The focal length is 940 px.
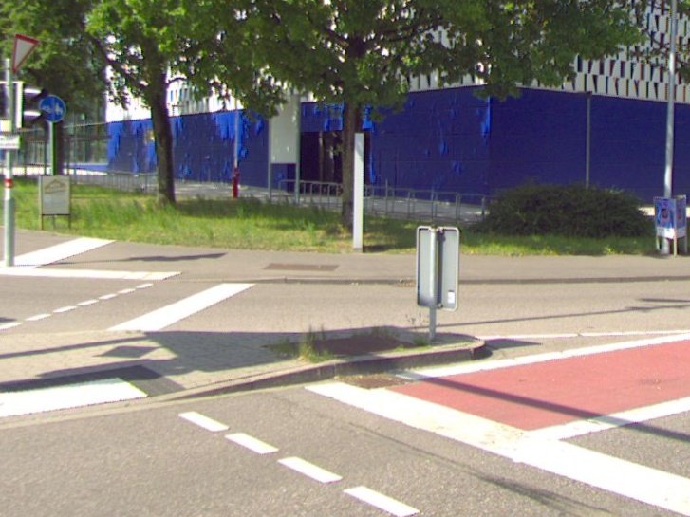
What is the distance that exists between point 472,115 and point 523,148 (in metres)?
2.46

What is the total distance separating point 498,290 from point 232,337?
21.3 ft

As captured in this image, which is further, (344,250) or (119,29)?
(119,29)

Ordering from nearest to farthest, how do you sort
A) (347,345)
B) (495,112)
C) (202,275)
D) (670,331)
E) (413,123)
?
1. (347,345)
2. (670,331)
3. (202,275)
4. (495,112)
5. (413,123)

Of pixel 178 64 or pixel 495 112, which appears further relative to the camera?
pixel 495 112

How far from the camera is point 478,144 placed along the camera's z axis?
3735cm

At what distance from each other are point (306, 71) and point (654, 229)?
993 cm

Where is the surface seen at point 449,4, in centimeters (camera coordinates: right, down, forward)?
(216, -503, 1898)

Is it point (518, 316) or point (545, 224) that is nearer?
point (518, 316)

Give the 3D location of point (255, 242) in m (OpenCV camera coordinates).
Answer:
(-1.83, -0.34, 20.24)

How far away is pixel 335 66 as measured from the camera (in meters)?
22.0

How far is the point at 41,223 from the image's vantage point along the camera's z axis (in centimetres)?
2268

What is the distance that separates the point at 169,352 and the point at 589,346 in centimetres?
393

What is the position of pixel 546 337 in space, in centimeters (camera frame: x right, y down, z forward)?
(211, 79, 968)

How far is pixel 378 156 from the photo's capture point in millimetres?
43111

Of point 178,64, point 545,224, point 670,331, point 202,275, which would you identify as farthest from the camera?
point 178,64

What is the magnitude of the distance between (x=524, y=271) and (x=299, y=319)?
269 inches

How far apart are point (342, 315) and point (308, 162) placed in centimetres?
4820

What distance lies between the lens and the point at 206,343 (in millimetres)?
8685

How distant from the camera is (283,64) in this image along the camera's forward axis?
21.8 meters

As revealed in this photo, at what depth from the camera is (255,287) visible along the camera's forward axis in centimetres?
1459

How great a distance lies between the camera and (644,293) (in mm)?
14014

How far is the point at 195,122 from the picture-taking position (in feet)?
194
